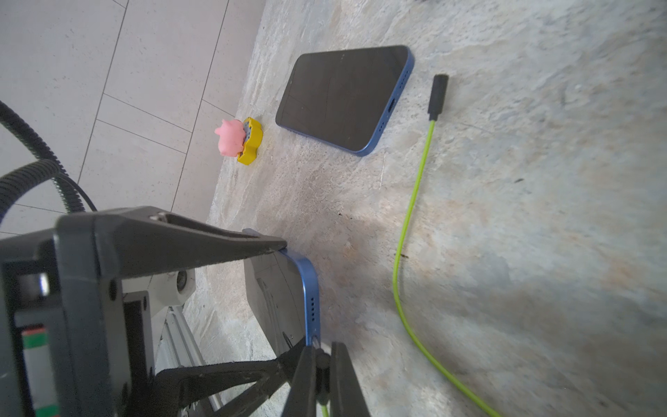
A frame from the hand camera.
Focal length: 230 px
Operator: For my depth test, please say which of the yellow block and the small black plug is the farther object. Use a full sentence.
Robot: Seen from the camera, of the yellow block and the small black plug the further one is the yellow block.
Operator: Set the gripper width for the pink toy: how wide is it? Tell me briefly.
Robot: The true width of the pink toy is 1.3 inches.
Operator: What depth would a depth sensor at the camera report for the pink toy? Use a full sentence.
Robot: Measured from the camera, the pink toy is 11.5 inches away.
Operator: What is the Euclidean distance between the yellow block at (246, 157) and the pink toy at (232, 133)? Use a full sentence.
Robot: A string stretched from the yellow block at (246, 157) to the pink toy at (232, 133) would measure 1.2 inches.
